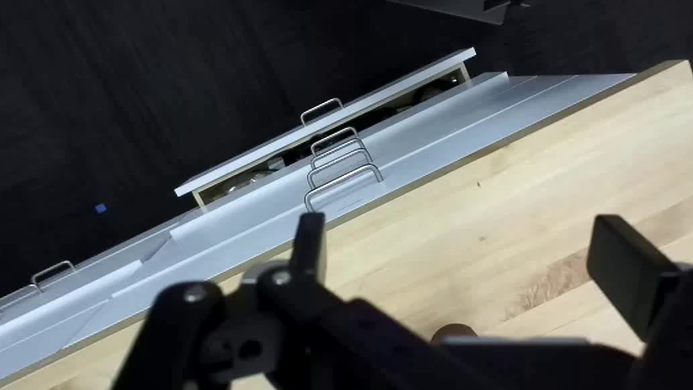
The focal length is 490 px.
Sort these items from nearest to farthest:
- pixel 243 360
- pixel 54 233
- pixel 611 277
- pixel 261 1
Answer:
1. pixel 243 360
2. pixel 611 277
3. pixel 261 1
4. pixel 54 233

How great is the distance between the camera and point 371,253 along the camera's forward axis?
55.4 cm

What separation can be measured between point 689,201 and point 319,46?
1008mm

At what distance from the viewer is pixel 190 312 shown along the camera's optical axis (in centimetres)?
10.3

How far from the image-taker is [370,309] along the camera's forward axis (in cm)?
9.7

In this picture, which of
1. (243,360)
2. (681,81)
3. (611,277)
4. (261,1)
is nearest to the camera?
(243,360)

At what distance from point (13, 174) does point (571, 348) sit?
1621mm

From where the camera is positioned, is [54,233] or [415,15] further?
[54,233]

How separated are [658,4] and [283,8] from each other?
1068mm

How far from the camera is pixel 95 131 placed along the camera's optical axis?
1375mm

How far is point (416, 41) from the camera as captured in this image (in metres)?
1.353

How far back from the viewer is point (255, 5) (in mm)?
1313

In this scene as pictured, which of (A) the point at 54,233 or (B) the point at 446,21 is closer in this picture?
(B) the point at 446,21

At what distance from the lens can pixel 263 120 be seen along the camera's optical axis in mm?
1384

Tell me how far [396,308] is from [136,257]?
641mm

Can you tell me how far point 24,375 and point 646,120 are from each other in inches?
29.55

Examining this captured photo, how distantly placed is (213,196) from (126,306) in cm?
61.4

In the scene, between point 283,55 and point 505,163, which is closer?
point 505,163

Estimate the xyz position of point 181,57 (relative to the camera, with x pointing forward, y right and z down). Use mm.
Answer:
(1338, -445, -373)

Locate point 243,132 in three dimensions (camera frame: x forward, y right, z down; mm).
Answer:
(1390, -290, -176)

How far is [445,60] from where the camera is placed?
3.779 ft

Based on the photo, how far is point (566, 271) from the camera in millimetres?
571

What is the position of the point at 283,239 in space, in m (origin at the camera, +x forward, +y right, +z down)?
(0.582, -0.074, 0.052)
